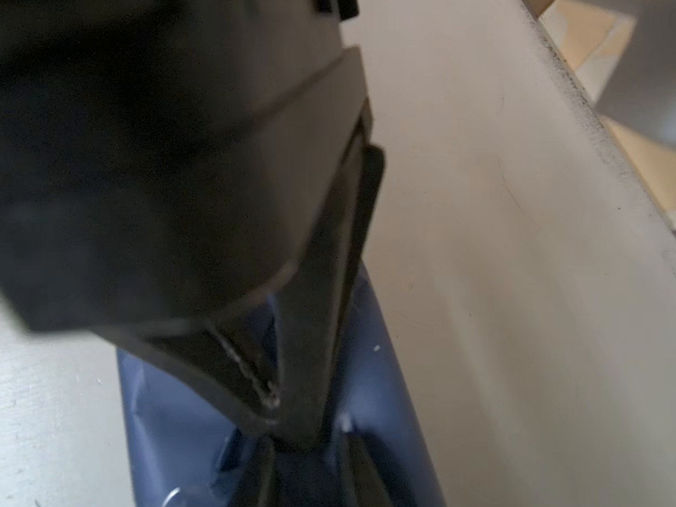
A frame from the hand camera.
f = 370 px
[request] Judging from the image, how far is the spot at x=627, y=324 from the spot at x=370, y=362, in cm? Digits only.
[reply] 31.0
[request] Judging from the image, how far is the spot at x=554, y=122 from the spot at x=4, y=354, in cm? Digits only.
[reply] 49.2
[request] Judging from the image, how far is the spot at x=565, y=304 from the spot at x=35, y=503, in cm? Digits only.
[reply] 37.1
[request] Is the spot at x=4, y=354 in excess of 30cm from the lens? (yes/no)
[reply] no
